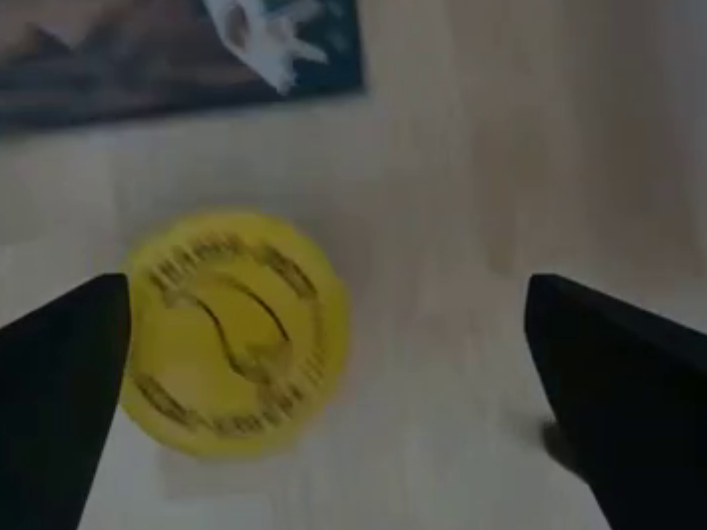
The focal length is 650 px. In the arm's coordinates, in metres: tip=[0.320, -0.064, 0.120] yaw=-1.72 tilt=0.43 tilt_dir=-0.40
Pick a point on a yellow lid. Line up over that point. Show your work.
Yellow lid: pixel (241, 321)
Going straight down, the gripper lands at: (312, 293)
Gap right in the image ≈ -0.013 m
Gap up in the image ≈ -0.006 m
Image right, in the arm's axes = (cos(yaw), sin(yaw)) = (cos(-1.72), sin(-1.72)) = (-0.149, -0.989)
Image up, in the arm's axes = (-sin(yaw), cos(yaw)) = (0.989, -0.149)
Move = gap right × image right + gap up × image up = -0.013 × (-0.149, -0.989) + (-0.006) × (0.989, -0.149) = (-0.004, 0.014) m
Target = tip + move = (0.320, -0.064) + (-0.004, 0.014) = (0.316, -0.050) m
Length of the move = √((-0.004)² + 0.014²) = 0.015 m
Lined up already (within 0.02 m)? 0.015 < 0.02, so yes
